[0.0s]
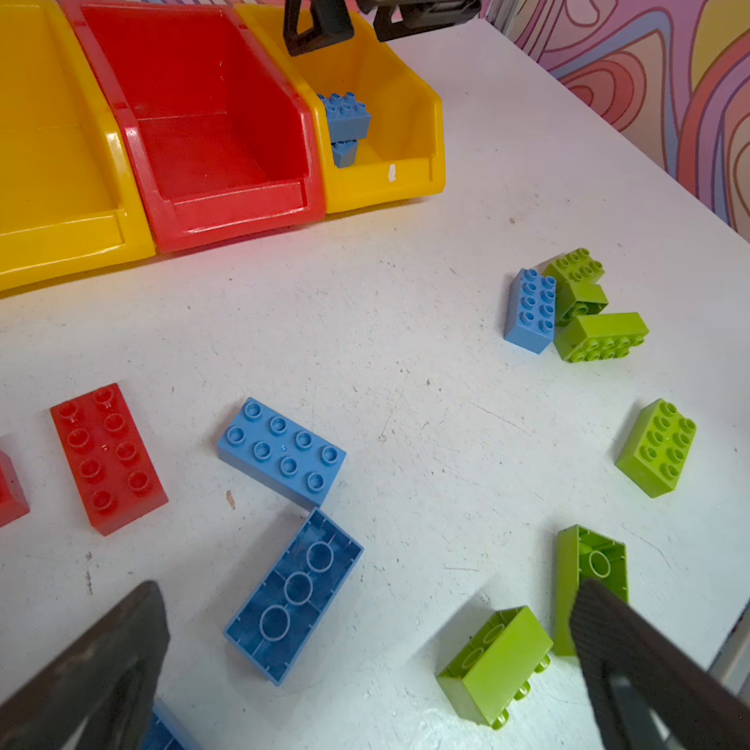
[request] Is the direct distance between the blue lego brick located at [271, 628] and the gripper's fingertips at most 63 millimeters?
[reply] no
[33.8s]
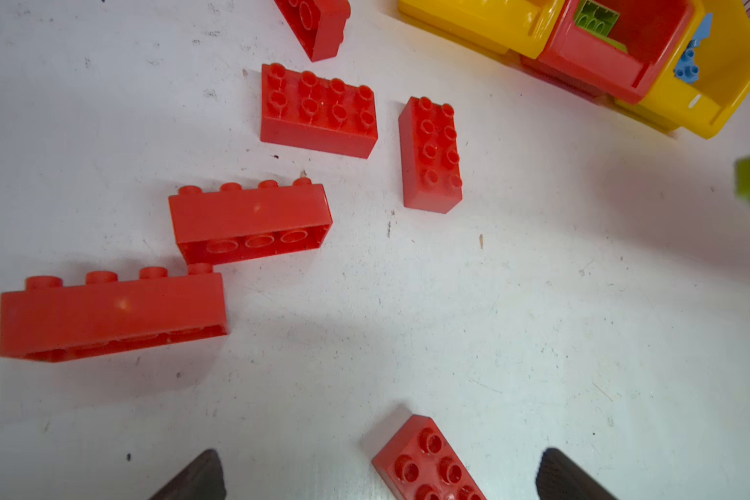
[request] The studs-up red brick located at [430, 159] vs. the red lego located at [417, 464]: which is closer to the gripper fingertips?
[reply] red lego
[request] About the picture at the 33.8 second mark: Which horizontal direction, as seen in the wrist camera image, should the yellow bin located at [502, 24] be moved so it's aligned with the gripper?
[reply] left
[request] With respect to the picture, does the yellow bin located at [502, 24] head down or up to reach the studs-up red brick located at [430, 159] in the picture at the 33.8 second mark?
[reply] down
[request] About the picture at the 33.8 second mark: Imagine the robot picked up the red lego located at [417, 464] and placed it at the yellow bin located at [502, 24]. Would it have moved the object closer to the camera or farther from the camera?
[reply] farther
